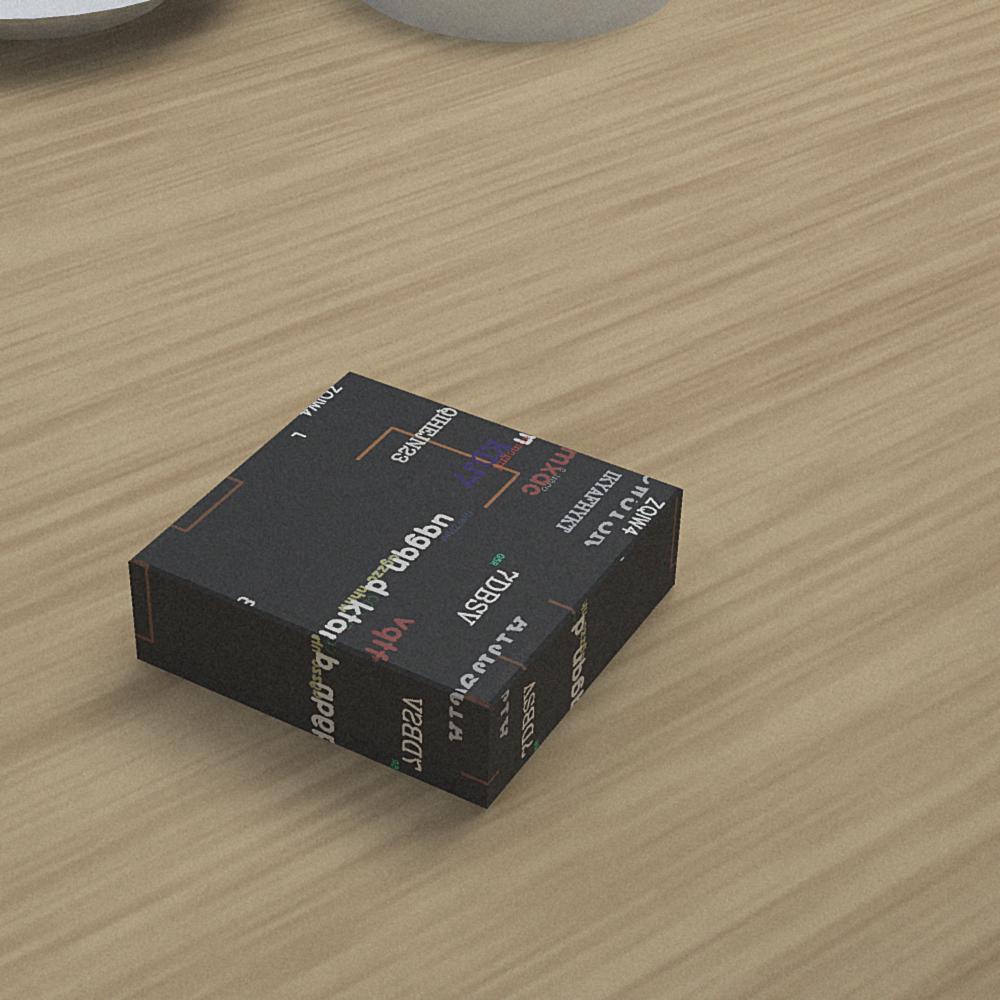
1. Is the separation between the box near (409, 583) and the camera under 1000 mm? Format: JSON
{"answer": true}
2. Camera distance of the point at (828, 281) in millimetres? Format: JSON
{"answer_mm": 591}
3. how far is the box near (409, 583) from the point at (323, 369) in real life
[millimetres] Format: JSON
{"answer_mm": 121}
4. I wonder if the point at (484, 779) is further away from the camera than the point at (147, 364). Format: JSON
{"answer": false}
5. In the actual world, the point at (147, 364) is how far from the point at (605, 661) in millimetres? Format: JSON
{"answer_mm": 153}
